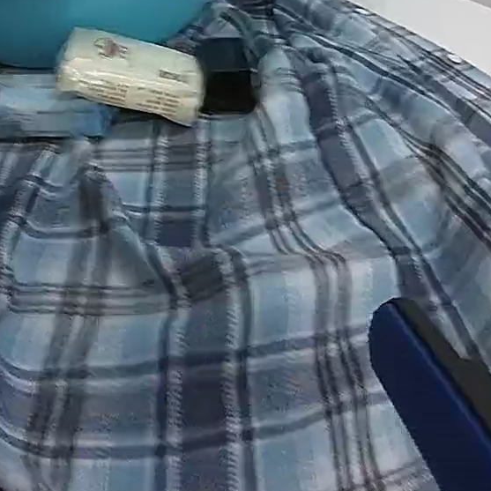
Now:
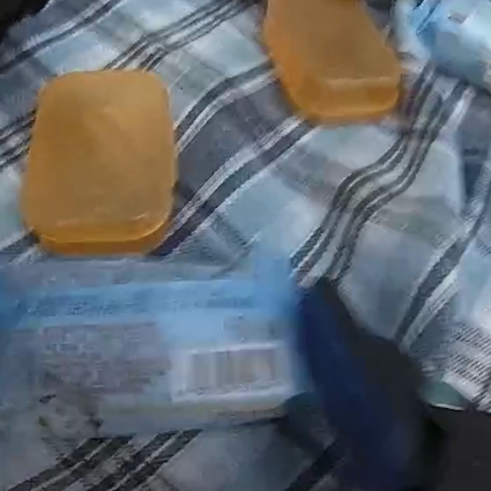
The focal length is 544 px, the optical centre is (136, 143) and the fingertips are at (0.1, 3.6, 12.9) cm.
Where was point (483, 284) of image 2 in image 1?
[41, 254]
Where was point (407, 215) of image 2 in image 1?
out of view
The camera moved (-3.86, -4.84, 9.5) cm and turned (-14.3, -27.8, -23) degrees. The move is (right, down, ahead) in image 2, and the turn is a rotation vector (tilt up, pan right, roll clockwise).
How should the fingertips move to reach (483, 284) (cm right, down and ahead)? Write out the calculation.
In image 1: (41, 254)
Lens distortion: too large to triangulate
Depth ≈ 13.5 cm
Right of the camera ≈ 10.4 cm
Down from the camera ≈ 4.2 cm
Offset = (right, down, depth) - fingertips = (10.4, 4.2, 13.5) - (0.1, 3.6, 12.9) = (10.3, 0.6, 0.6) cm
Between the fingers? no
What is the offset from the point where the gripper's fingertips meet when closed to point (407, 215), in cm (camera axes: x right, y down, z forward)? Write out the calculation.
In image 1: out of view, so can't triangulate
Depth ≈ 13.6 cm
Right of the camera ≈ 7.5 cm
Down from the camera ≈ 2.0 cm
Offset = (right, down, depth) - fingertips = (7.5, 2.0, 13.6) - (0.1, 3.6, 12.9) = (7.4, -1.6, 0.7) cm
Between the fingers? no
